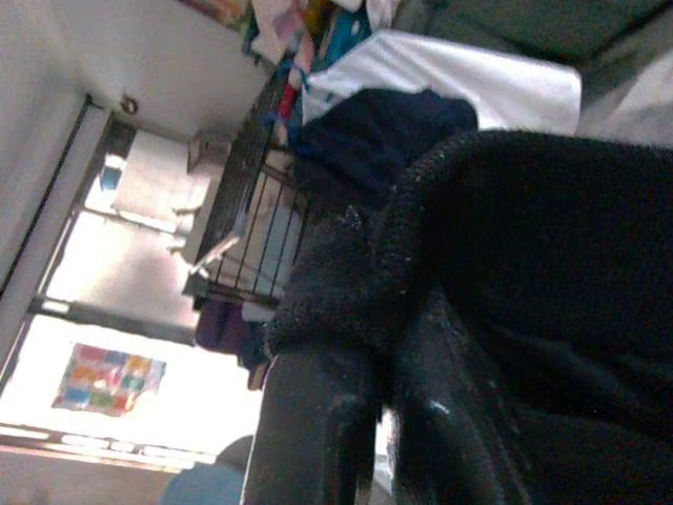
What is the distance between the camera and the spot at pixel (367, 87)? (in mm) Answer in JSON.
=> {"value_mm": 885}
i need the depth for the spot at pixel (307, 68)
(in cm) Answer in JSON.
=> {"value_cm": 145.5}
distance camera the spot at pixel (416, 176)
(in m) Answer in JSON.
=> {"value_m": 0.073}
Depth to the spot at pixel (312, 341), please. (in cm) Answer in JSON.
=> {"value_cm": 6.3}
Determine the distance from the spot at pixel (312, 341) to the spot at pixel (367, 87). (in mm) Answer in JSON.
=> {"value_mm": 897}
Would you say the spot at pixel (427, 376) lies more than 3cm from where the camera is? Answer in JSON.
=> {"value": true}
